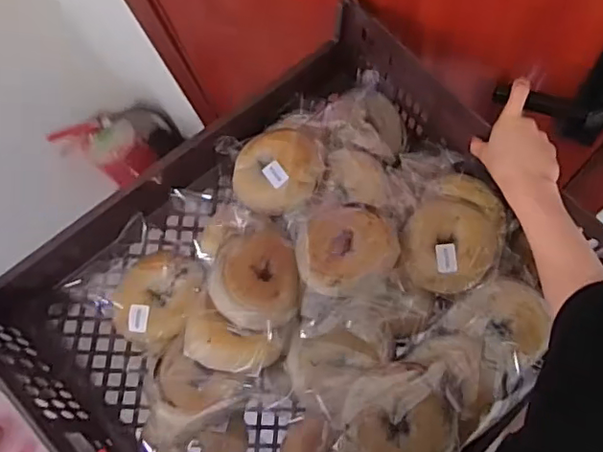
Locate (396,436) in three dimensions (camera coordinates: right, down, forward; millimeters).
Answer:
(90, 198, 513)

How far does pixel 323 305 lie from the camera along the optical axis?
1.776 ft

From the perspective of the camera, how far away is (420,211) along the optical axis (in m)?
0.611

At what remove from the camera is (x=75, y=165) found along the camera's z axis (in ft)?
4.152

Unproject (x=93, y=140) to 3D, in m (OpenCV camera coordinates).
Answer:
(-0.452, -0.189, 1.291)

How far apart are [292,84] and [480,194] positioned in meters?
0.279

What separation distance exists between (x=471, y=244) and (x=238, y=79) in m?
0.623

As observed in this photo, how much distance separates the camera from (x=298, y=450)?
54.7 cm

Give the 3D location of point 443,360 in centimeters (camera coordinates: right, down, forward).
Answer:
(14.0, 13.3, 53.1)

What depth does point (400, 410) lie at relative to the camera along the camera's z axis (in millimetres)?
521

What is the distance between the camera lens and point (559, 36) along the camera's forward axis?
1.861 feet

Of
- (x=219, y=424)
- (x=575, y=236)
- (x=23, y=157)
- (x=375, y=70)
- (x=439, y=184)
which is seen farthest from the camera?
(x=23, y=157)

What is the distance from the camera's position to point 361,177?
0.646 meters

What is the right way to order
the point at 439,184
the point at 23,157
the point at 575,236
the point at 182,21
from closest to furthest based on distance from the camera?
the point at 575,236
the point at 439,184
the point at 182,21
the point at 23,157

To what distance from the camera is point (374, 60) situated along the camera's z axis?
0.719m

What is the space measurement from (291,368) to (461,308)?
195 millimetres

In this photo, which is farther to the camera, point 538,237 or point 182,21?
point 182,21

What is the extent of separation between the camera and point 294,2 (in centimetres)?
77.4

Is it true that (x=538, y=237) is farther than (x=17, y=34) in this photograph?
No

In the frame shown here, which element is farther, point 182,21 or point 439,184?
point 182,21

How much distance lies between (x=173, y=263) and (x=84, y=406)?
0.573ft

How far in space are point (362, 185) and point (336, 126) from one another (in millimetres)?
86

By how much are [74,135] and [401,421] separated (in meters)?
1.005
